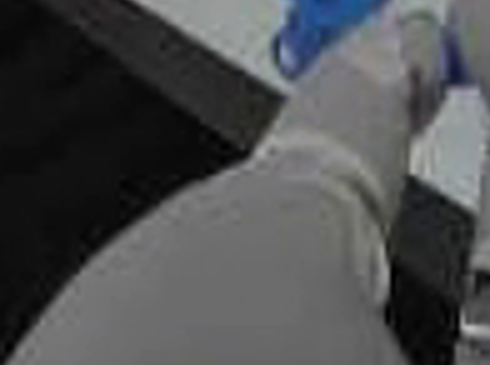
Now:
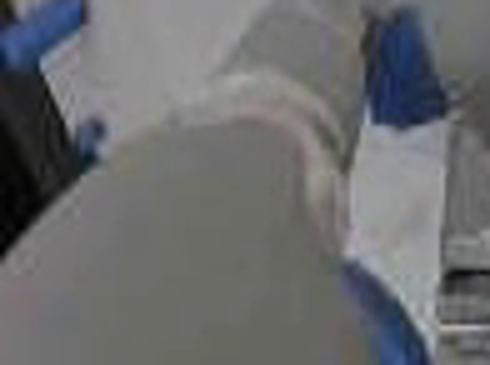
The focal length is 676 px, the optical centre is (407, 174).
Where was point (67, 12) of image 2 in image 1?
out of view
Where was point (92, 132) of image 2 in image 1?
out of view
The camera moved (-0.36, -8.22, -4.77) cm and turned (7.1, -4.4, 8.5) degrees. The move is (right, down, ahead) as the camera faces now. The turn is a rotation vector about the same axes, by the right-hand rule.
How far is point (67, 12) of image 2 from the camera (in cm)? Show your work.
In image 1: out of view, so can't triangulate
Depth by eye ≈ 24.4 cm
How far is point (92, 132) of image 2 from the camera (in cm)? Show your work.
In image 1: out of view, so can't triangulate
Depth by eye ≈ 30.8 cm
